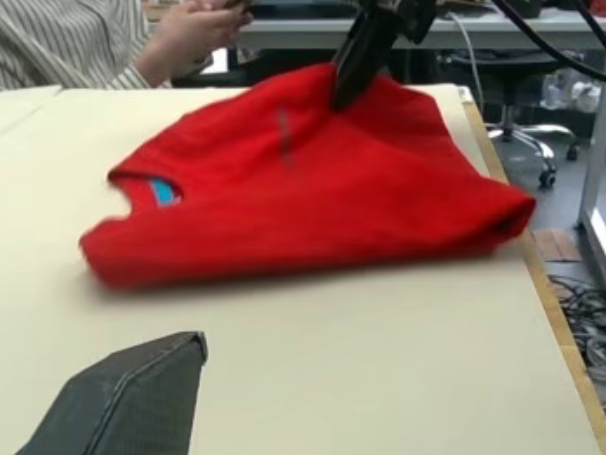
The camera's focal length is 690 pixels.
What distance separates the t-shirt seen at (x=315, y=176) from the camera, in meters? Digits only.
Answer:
0.430
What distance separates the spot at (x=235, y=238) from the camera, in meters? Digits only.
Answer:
0.357
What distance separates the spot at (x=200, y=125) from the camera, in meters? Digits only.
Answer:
0.511
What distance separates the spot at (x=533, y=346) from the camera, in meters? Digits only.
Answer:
0.286
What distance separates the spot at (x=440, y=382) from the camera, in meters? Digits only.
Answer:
0.267
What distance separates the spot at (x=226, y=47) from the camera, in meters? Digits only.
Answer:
1.159
